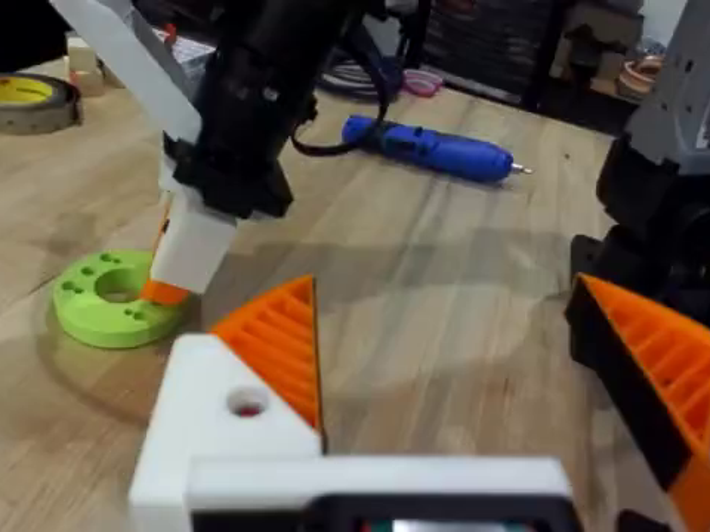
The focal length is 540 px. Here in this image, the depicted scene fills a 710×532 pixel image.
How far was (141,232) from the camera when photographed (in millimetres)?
449

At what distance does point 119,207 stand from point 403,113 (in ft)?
1.549

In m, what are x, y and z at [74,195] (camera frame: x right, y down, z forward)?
(-0.254, -0.064, 0.473)

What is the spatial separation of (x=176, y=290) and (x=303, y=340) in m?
0.195

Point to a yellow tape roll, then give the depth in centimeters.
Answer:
(14, 96), 56.6 centimeters

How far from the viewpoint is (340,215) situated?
54.0 cm

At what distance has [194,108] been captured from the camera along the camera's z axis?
0.273 meters

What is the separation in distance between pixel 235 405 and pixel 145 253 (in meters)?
0.296

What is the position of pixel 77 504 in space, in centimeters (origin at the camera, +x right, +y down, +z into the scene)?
(-14.0, 12.1, 26.3)

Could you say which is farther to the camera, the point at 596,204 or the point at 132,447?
the point at 596,204

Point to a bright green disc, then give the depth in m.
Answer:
(93,314), 0.342 m

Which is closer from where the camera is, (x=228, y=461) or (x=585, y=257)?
(x=228, y=461)

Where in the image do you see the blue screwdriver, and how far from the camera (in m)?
(426, 148), 0.639 m

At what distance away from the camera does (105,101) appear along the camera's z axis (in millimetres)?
638

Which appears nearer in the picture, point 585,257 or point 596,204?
point 585,257

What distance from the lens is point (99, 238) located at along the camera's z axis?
0.432m

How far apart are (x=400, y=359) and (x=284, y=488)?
11.60 inches

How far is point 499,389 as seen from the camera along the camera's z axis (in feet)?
1.285

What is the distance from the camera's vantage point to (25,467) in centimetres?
27.1

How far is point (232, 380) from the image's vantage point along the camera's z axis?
0.141m
